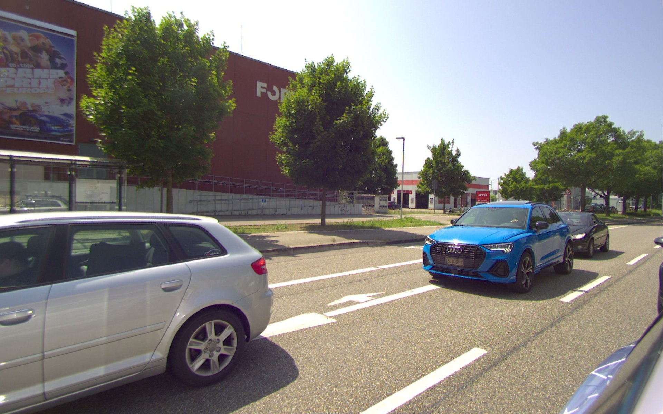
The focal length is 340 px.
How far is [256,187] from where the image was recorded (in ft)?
92.1

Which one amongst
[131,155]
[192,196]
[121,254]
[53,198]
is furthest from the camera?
[192,196]

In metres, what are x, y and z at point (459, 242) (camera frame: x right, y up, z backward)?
(2.41, -0.70, -6.22)

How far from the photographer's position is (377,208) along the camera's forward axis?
3329 centimetres

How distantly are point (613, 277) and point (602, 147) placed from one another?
123 feet

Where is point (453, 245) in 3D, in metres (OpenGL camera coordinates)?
(2.30, -0.75, -6.26)

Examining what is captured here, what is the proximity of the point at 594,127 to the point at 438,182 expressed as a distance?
17.7 metres

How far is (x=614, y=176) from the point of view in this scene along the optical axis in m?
40.4

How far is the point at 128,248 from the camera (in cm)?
316

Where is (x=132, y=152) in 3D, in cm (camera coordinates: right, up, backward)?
(-617, 154, -1085)

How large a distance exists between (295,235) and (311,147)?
438 centimetres

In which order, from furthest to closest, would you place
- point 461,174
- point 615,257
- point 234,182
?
point 461,174 → point 234,182 → point 615,257

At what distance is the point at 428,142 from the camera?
39922mm

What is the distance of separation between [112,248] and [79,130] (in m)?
21.9

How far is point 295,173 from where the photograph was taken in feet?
55.0

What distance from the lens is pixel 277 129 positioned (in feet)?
55.4

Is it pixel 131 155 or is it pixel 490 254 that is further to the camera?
pixel 131 155

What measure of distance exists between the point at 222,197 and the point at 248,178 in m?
3.64

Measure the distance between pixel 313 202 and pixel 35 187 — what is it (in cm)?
1841

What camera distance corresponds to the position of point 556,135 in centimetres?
3907

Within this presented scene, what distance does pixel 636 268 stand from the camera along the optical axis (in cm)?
828

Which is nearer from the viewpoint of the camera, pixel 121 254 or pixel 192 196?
pixel 121 254

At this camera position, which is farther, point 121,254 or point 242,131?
point 242,131
